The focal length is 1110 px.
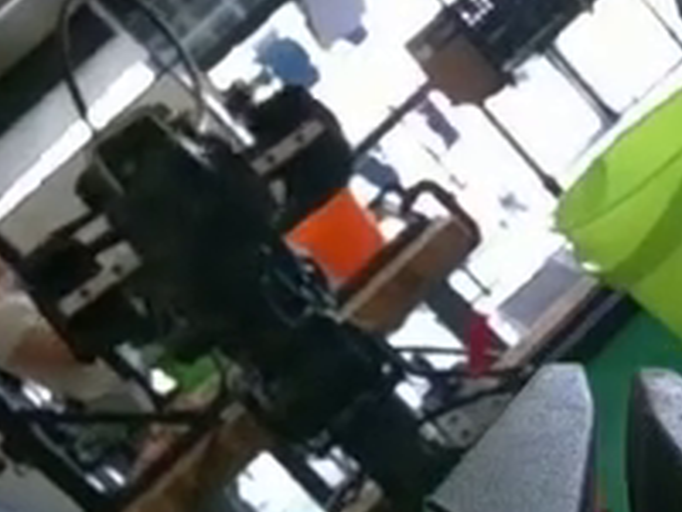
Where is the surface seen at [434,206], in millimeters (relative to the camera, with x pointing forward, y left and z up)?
(2072, -181, 93)

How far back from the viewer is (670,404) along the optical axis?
92mm

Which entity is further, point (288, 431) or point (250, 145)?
point (288, 431)

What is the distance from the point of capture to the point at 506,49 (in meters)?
4.498

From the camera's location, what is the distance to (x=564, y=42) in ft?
14.990

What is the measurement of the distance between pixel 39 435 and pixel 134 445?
22.9cm

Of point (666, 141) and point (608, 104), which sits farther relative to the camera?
point (608, 104)

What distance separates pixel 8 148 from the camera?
4.866m

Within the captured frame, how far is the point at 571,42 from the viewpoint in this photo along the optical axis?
15.067 feet

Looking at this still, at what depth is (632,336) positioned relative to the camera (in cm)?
74.1

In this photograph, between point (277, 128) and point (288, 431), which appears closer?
point (277, 128)

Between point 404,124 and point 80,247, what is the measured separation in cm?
408.4

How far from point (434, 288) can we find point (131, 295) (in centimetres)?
129.8

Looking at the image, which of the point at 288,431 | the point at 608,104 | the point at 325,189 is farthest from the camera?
the point at 608,104

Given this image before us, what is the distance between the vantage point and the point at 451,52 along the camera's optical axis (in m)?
4.571

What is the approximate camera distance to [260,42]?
4805mm

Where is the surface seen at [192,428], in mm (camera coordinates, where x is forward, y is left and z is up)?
(1958, 242, -292)

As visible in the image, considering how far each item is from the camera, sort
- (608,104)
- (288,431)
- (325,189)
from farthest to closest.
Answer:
(608,104) → (288,431) → (325,189)

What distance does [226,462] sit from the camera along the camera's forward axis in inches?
71.94

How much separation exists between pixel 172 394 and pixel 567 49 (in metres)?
2.929

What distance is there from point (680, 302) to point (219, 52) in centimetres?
437.7

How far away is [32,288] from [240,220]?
11.0 cm

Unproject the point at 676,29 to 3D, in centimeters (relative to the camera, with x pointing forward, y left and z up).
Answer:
(459.2, -144.4, 97.8)
